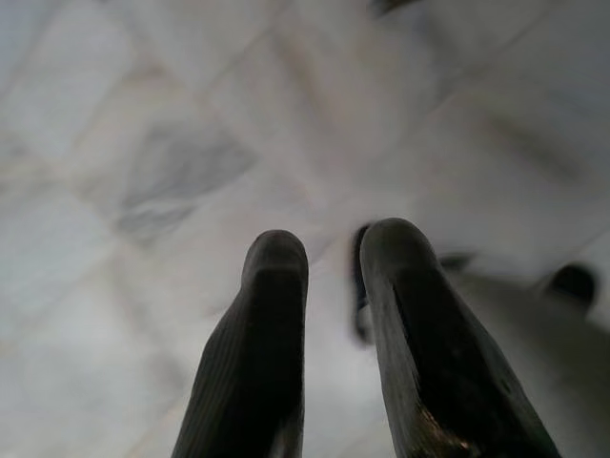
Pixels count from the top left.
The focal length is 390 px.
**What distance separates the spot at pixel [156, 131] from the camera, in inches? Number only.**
25.6

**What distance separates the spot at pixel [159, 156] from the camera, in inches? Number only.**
25.6

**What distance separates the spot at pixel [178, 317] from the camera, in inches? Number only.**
25.9

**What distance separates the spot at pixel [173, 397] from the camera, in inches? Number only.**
26.3

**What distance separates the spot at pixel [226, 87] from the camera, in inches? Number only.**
25.0

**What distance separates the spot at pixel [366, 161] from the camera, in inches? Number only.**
24.7

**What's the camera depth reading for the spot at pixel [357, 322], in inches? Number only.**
25.1

